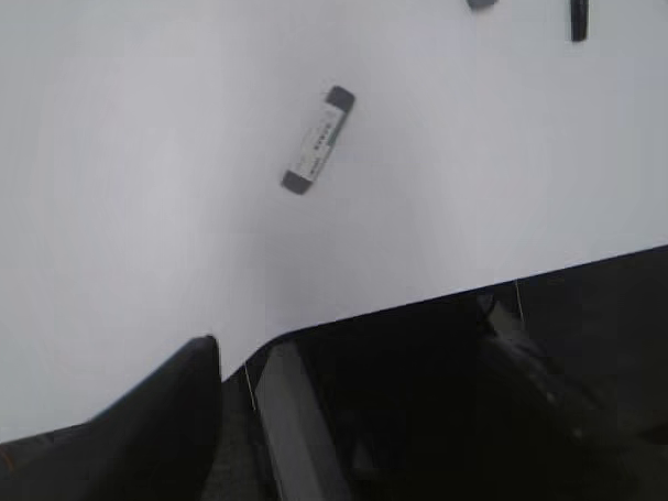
Input: Range to the surface at (x=59, y=79), in inches? Tell me briefly.
Output: Looks like 11.5in.
Input: Tell me which of the surface at (x=47, y=486) and the surface at (x=44, y=350) is more distant from the lens. Answer in a sentence.
Output: It would be the surface at (x=44, y=350).
Input: If I'm looking through this camera, how far away is the surface at (x=532, y=453), in inches? Tell me briefly.
Output: 3.6in from the camera.
